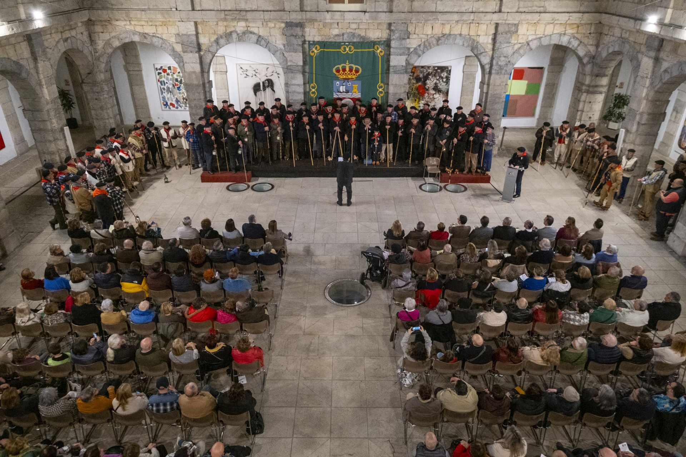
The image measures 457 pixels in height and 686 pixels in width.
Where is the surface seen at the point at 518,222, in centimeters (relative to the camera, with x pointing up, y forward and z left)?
(16, 1330, -459)

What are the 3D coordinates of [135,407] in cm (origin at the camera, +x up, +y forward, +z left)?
(-241, 686, 279)

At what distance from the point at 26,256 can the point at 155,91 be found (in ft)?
33.8

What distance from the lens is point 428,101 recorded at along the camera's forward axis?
64.5 ft

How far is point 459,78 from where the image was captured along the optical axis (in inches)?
769

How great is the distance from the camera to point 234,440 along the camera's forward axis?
735 centimetres

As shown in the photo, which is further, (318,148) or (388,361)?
(318,148)

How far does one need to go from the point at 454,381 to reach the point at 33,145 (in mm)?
18216

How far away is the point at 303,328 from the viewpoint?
9.51 m

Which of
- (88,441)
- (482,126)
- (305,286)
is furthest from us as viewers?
(482,126)

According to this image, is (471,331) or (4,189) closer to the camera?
(471,331)

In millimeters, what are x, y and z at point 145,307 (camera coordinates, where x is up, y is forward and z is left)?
(-1292, 8281, 3203)

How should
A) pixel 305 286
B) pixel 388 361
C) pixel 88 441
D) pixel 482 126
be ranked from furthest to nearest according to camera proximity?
1. pixel 482 126
2. pixel 305 286
3. pixel 388 361
4. pixel 88 441

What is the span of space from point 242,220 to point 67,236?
431 centimetres

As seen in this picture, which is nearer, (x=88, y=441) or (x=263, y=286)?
(x=88, y=441)

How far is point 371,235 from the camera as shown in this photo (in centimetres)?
1255

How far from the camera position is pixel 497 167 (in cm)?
1677

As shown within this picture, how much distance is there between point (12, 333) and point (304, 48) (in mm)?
12002

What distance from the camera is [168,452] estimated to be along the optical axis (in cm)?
728

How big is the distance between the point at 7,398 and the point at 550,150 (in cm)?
1738

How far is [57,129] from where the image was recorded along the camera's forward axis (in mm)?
15211

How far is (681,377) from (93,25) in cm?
1856

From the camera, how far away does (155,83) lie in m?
20.0
